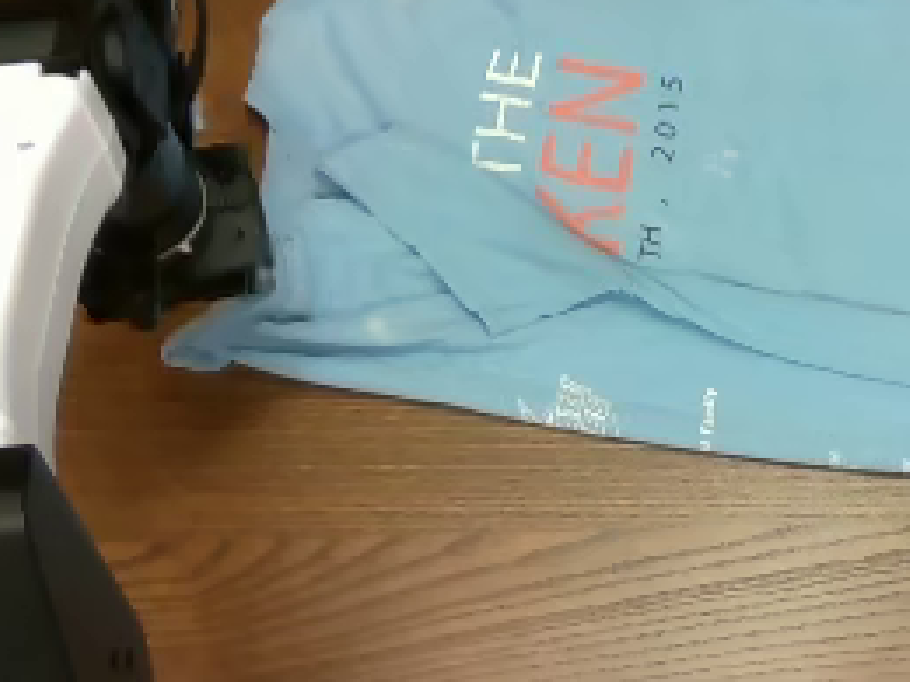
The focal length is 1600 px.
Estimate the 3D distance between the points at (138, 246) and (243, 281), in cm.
6.9
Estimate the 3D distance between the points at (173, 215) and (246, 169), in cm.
7.1
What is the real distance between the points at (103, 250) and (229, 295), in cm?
7.2
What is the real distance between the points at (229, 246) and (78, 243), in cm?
19.9
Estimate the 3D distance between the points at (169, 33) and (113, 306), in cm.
13.7
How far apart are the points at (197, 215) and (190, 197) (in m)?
0.016
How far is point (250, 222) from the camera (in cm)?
76.4
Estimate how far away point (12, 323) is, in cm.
49.4
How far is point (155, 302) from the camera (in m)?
0.761
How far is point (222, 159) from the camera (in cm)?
77.4
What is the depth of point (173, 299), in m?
0.762
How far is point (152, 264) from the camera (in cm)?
73.4
